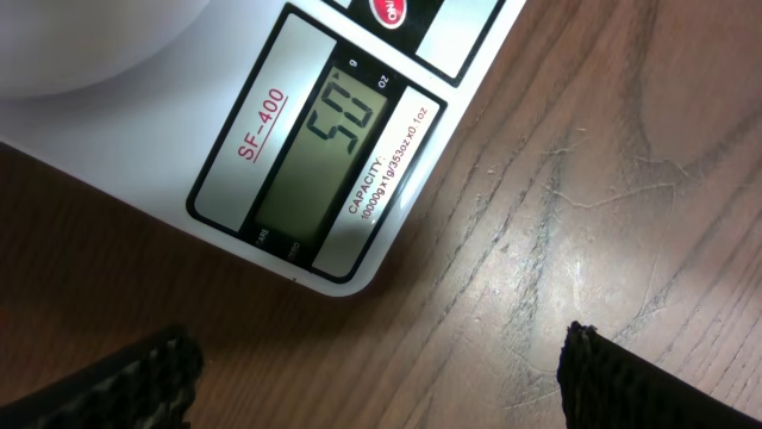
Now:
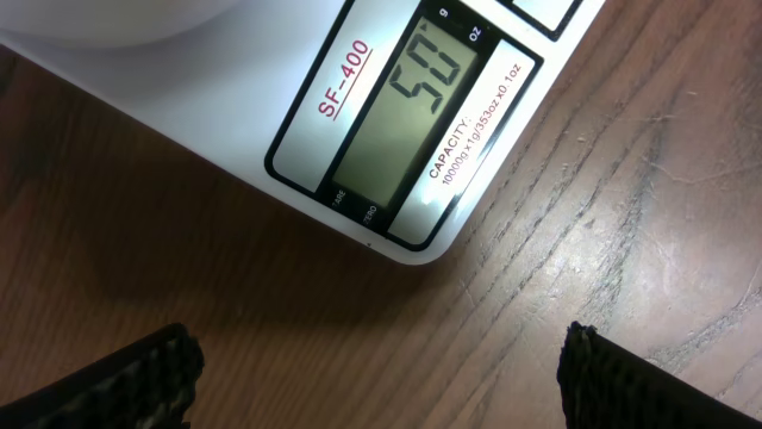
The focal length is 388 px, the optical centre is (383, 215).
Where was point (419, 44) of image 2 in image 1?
[333, 91]
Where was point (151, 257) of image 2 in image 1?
[73, 304]
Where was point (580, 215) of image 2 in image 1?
[495, 240]
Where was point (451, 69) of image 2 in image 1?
[364, 113]
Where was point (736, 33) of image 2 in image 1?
[611, 79]
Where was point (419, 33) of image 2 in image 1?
[332, 81]
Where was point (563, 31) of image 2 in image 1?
[463, 78]
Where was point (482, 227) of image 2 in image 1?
[407, 256]
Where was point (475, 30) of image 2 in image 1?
[383, 78]
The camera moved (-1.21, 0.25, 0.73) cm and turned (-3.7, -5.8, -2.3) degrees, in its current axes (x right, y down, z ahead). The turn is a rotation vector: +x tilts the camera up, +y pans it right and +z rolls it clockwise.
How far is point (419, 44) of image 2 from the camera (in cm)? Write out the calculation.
Match in image 1: (333, 91)
Lens distortion: small
Corrected for the turn = (333, 91) rotated by (3.7, 5.8, 2.3) degrees = (377, 63)
Shift in x = 377 - 419 = -42 px
Pixels from centre = 377 - 383 = -6 px
Depth = (focal length * move right - pixels from centre * move ahead) / shift = (388 * (-1.21) - (-6) * 0.73) / (-42) = (-469.48 - (-4.38)) / (-42) = -465.1 / (-42) = 11.1 cm
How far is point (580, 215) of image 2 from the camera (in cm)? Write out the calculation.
Match in image 1: (495, 240)
Lens distortion: small
Corrected for the turn = (495, 240) rotated by (3.7, 5.8, 2.3) degrees = (538, 221)
Shift in x = 538 - 580 = -42 px
Pixels from centre = 538 - 383 = 155 px
Depth = (focal length * move right - pixels from centre * move ahead) / shift = (388 * (-1.21) - 155 * 0.73) / (-42) = (-469.48 - 113.15) / (-42) = -582.63 / (-42) = 13.9 cm
